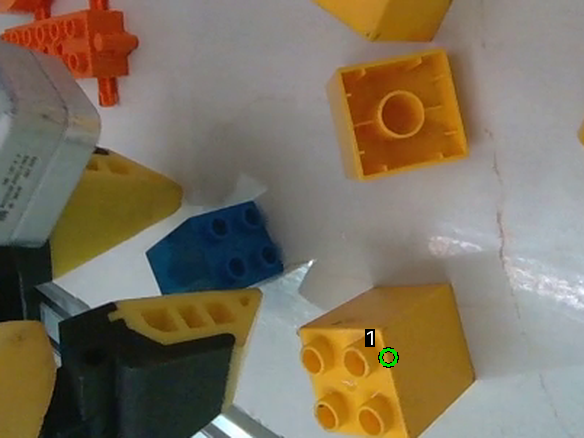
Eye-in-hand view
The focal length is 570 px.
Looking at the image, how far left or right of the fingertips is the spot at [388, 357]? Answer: 1.4 centimeters right
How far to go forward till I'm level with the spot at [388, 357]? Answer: approximately 3.9 centimeters
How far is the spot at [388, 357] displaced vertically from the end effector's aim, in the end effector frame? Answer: 4.3 centimeters down
